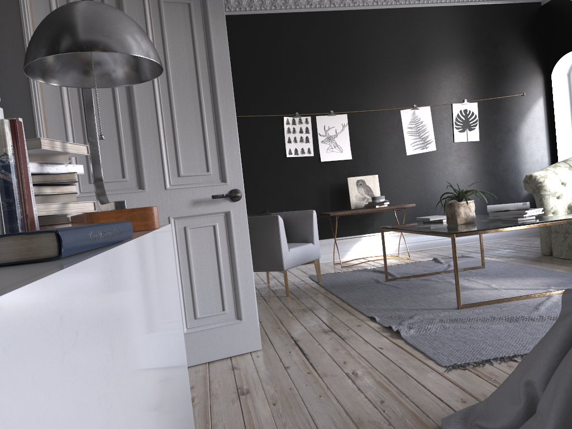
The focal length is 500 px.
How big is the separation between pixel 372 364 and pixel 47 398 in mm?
2523

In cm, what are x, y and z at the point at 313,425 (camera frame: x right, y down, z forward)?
(11, 82, 201)

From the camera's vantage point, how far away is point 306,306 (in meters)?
4.27

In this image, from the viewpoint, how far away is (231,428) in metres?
2.06

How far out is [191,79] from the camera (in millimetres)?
2966

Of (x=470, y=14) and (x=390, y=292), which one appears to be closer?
(x=390, y=292)

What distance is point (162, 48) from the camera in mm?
2894

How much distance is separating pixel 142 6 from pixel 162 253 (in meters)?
2.15

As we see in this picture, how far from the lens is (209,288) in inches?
118

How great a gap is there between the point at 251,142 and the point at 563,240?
3.99 meters

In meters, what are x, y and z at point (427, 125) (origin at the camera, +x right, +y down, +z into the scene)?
(2.08, -1.45, 7.26)

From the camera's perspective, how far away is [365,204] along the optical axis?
658cm

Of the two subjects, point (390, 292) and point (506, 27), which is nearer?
point (390, 292)

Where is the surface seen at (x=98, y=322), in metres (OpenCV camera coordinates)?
(-0.17, 0.09, 0.46)

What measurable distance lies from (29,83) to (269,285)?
361cm

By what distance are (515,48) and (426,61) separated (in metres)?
1.46

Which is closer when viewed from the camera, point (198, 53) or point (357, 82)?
point (198, 53)

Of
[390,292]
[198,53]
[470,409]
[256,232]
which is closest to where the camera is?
[470,409]

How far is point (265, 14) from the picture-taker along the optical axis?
6.82 metres

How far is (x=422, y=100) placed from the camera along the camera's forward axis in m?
7.24

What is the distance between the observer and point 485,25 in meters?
7.38

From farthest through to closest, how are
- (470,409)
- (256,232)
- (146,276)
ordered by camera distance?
(256,232), (470,409), (146,276)

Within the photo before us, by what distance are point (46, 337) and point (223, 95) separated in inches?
113
